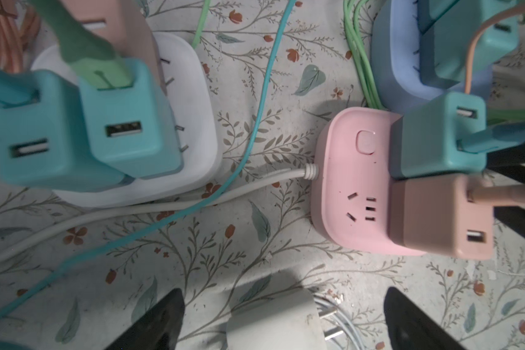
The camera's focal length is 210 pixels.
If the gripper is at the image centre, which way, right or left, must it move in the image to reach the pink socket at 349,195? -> right
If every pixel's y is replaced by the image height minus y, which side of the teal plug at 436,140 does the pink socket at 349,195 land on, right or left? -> left
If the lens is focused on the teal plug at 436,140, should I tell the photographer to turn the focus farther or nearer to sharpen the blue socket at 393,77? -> farther
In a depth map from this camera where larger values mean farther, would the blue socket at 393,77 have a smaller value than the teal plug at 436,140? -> no
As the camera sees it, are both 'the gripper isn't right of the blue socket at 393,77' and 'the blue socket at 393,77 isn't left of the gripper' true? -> yes
